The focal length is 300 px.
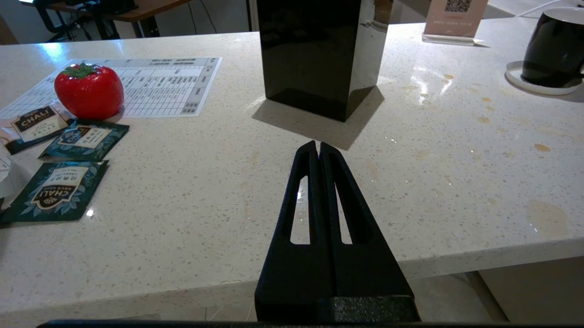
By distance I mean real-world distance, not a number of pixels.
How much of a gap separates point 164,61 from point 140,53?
0.08 m

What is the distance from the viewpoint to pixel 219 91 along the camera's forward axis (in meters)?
0.48

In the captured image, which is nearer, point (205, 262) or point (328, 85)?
point (205, 262)

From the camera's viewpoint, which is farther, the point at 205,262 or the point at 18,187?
the point at 18,187

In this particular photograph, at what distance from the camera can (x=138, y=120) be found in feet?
1.39

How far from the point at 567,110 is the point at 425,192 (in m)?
0.30

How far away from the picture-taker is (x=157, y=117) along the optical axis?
0.43 m

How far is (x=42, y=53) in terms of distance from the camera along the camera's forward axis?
24.35 inches

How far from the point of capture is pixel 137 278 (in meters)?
0.25

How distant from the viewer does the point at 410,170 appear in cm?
34.0

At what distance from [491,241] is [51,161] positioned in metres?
0.50

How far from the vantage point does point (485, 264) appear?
273mm

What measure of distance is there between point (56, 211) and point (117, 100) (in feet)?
0.61

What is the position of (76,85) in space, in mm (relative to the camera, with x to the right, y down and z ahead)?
(-277, -112, 382)

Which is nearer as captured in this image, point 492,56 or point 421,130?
point 421,130

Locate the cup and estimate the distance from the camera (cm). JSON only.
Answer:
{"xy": [554, 50], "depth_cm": 44.2}

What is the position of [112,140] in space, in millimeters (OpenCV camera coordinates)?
(-230, -40, 380)

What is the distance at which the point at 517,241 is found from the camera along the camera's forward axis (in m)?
0.27
